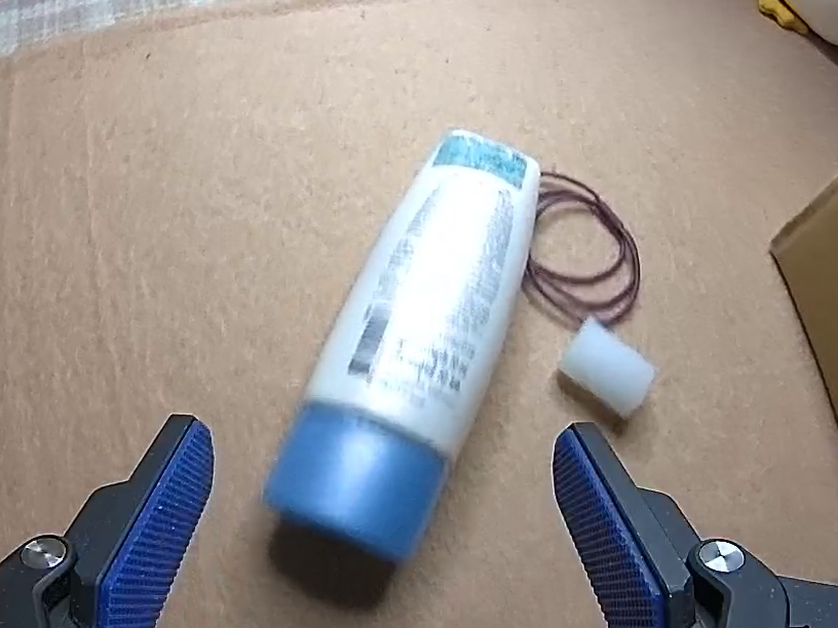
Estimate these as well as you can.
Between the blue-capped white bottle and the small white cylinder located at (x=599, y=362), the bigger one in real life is the blue-capped white bottle.
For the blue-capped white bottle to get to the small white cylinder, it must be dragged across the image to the right.
